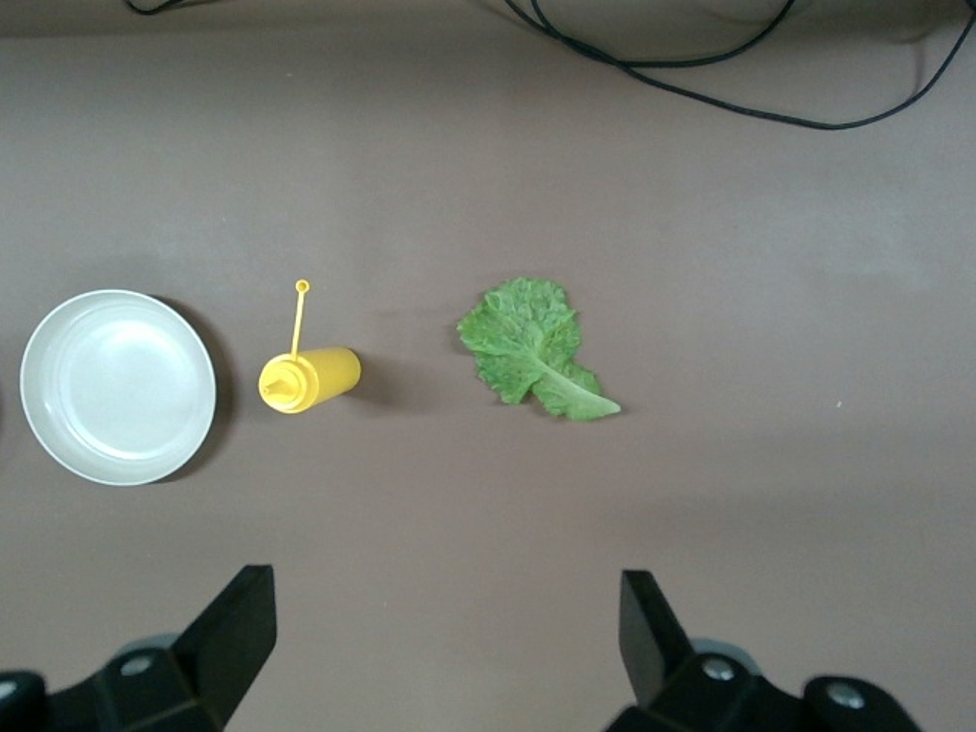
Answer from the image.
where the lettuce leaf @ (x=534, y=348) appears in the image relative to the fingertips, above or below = above
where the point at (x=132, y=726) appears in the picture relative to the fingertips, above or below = below
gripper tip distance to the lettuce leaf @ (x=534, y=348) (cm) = 42
